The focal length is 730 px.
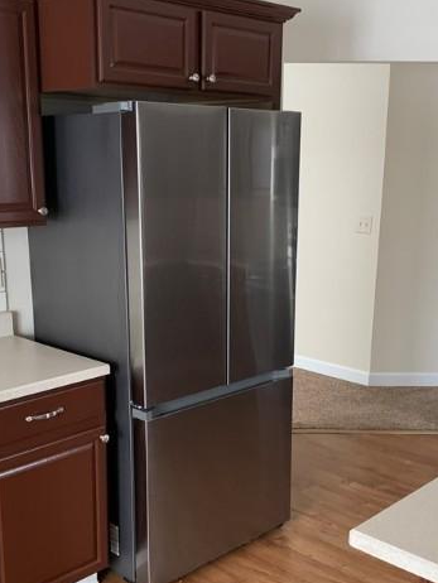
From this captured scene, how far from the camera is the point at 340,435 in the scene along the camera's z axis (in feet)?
13.8

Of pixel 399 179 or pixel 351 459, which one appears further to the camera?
pixel 399 179

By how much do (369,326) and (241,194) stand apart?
2.64m

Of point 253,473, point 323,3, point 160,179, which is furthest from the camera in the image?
point 323,3

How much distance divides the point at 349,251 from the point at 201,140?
278cm

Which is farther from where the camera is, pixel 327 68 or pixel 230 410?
pixel 327 68

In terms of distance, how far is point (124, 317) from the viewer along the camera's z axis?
95.7 inches

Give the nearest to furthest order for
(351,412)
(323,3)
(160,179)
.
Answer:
1. (160,179)
2. (323,3)
3. (351,412)

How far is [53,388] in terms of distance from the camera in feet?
7.54

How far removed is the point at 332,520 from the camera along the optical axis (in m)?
3.20

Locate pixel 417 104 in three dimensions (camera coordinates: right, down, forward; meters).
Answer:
(1.26, -1.18, 4.76)

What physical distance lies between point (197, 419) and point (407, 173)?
286 centimetres

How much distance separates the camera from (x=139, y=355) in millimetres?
2418

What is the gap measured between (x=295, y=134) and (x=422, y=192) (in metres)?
2.32

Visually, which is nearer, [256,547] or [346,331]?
[256,547]

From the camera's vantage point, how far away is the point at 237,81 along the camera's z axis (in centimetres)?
278

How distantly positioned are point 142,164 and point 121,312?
1.61ft

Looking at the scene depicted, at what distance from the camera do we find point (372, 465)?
3.81m

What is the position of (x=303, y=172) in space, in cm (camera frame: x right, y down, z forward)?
(60, -84, 527)

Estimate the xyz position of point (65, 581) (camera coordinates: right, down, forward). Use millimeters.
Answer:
(-531, 998, 2443)

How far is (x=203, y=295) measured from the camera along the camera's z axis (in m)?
2.56

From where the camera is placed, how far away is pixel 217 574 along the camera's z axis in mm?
2745

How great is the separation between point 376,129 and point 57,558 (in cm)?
349
